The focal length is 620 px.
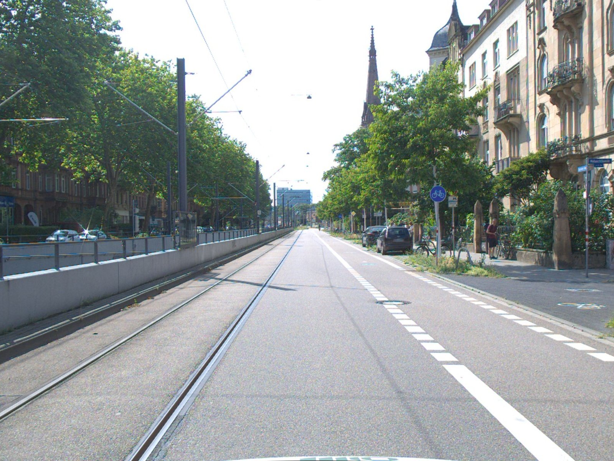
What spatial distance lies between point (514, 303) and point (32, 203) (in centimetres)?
7062

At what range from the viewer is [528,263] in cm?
2300

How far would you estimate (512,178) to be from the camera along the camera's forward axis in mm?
34927

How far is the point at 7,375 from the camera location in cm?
665

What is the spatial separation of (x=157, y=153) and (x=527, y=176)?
38.4 metres

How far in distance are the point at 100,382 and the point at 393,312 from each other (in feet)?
20.6

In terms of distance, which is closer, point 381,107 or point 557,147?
point 381,107

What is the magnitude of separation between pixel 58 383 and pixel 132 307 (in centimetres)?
606

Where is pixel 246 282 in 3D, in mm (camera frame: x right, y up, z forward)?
(-1672, -1386, 17214)

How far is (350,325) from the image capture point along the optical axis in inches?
387

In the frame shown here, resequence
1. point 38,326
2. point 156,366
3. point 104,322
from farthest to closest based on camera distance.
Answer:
point 104,322 > point 38,326 > point 156,366

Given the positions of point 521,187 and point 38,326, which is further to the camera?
point 521,187

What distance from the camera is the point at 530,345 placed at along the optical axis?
8.15 m

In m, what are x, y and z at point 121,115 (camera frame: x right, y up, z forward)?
(-16.14, 9.53, 54.06)

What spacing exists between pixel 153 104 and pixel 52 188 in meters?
27.2

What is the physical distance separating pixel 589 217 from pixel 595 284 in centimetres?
572

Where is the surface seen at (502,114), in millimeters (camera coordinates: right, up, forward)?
(13726, 7785, 43346)

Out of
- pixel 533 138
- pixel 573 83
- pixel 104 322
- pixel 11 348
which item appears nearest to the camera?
pixel 11 348

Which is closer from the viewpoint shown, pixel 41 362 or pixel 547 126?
pixel 41 362

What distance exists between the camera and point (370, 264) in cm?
2572

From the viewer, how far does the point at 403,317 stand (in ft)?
35.2

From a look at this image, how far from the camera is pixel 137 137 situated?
5596 centimetres

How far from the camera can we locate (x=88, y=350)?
797 centimetres
